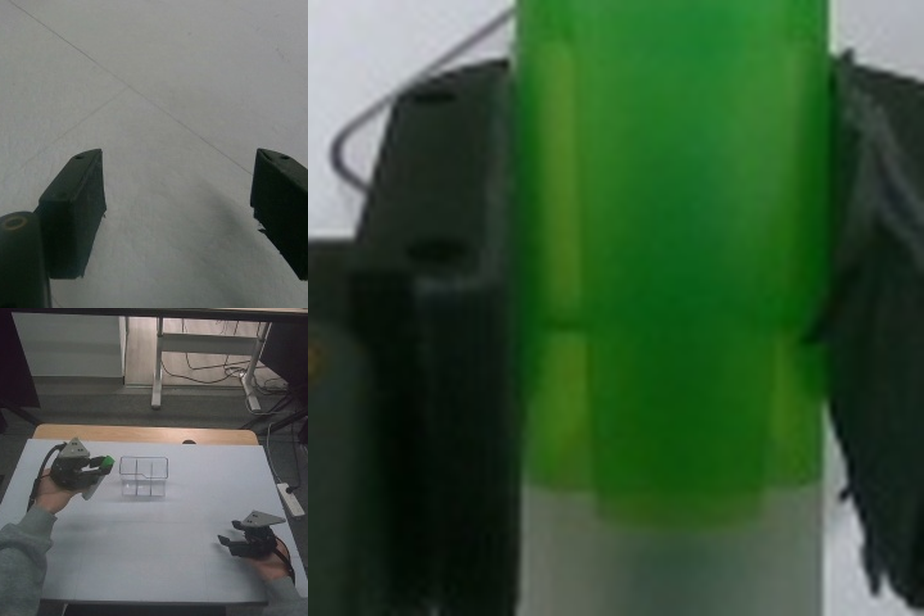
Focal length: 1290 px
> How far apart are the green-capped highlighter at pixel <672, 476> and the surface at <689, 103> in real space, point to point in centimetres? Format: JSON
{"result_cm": 2.6}
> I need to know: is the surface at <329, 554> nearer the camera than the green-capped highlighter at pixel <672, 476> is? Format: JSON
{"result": true}
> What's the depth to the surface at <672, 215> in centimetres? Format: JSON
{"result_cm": 8.8}
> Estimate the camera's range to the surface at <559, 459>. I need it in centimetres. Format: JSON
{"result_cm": 9.0}
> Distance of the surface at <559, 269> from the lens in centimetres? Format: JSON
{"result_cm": 8.9}
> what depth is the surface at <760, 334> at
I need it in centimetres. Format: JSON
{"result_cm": 9.0}
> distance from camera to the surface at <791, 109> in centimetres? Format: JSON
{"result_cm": 9.0}
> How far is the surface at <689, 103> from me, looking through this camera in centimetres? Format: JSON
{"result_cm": 8.8}
